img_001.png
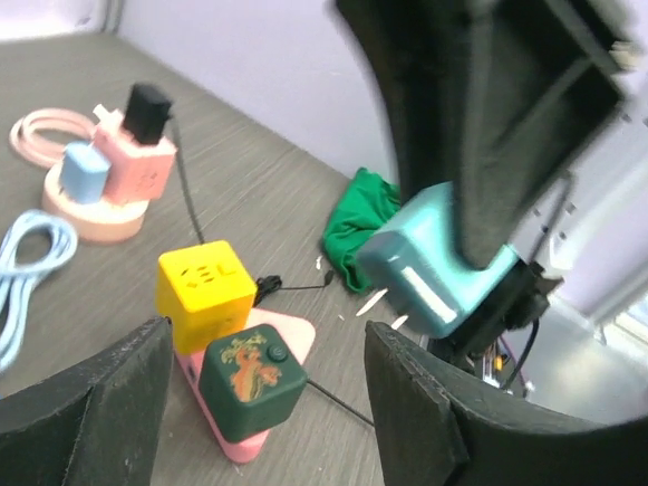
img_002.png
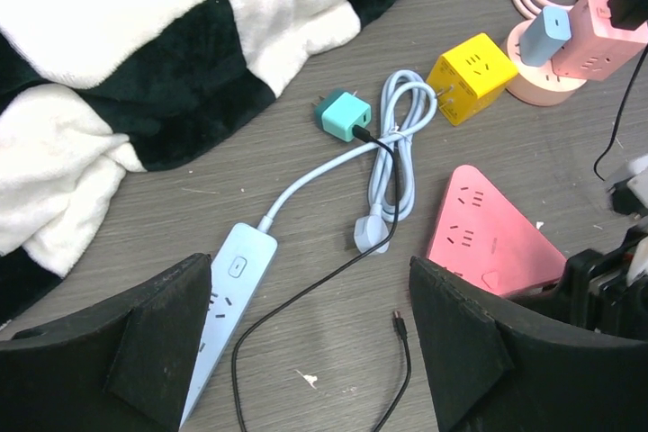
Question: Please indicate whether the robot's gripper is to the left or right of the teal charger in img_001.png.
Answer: left

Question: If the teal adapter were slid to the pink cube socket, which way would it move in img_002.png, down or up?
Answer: up

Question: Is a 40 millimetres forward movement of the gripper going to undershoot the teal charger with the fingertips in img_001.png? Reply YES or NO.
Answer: NO

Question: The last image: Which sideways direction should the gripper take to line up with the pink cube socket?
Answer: right

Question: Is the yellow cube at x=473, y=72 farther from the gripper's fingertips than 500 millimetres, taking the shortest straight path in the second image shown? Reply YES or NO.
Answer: NO

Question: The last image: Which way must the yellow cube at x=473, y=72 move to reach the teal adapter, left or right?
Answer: left

